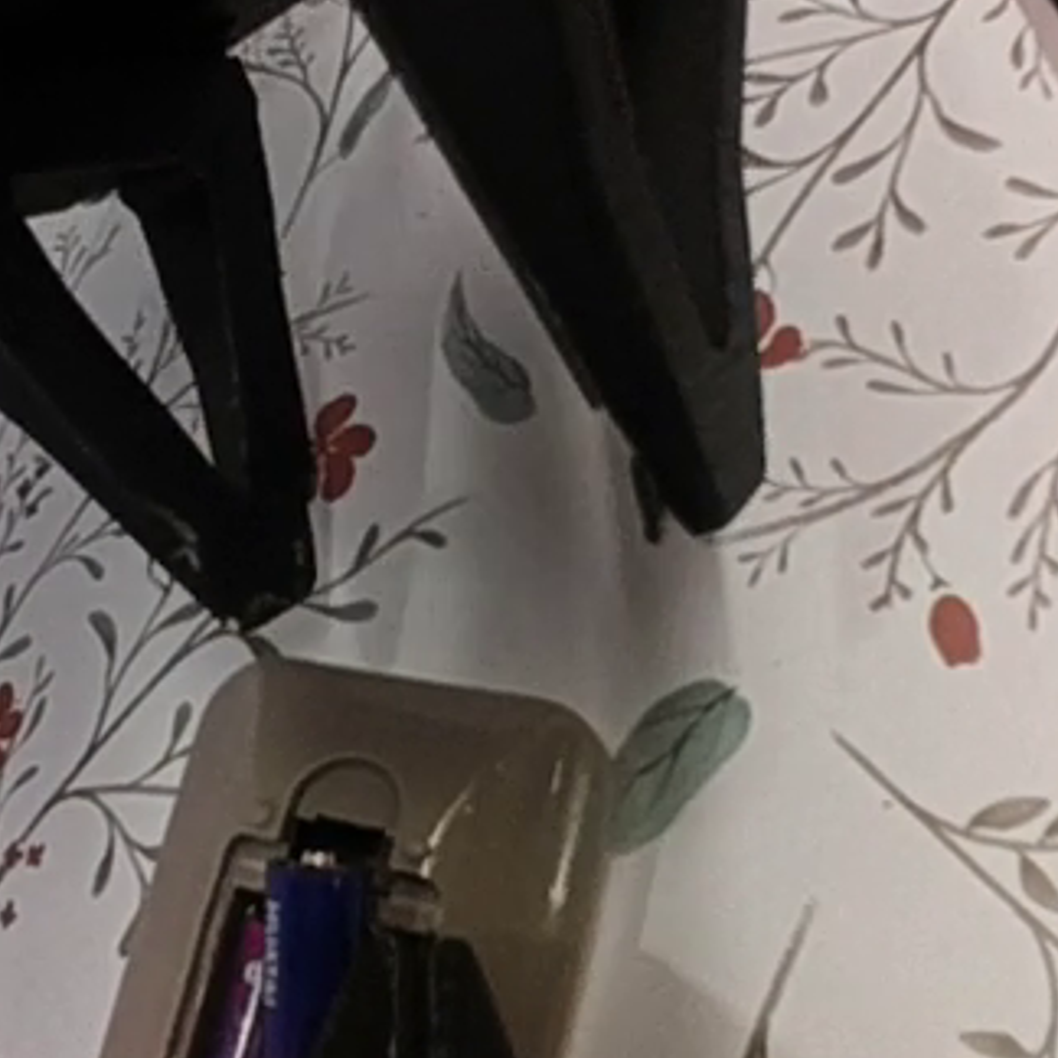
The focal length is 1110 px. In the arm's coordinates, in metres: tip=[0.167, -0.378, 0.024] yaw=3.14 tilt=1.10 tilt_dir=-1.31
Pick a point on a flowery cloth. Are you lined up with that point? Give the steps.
Flowery cloth: pixel (984, 922)
Where the gripper would land if lowered vertically: (520, 999)
Offset right in the picture ≈ 0.051 m
Offset up in the picture ≈ 0.002 m
Picture right, in the arm's axes = (cos(yaw), sin(yaw)) = (cos(3.14), sin(3.14)) = (-1.000, 0.002)
Picture up, in the arm's axes = (-sin(yaw), cos(yaw)) = (-0.002, -1.000)
Move = offset right · picture right + offset up · picture up = 0.051 · (-1.000, 0.002) + 0.002 · (-0.002, -1.000) = (-0.051, -0.002) m
Target = tip + move = (0.167, -0.378) + (-0.051, -0.002) = (0.116, -0.380) m
Length of the move = √((-0.051)² + (-0.002)²) = 0.051 m
Lined up (within 0.02 m)? 0.051 ≥ 0.02, so no
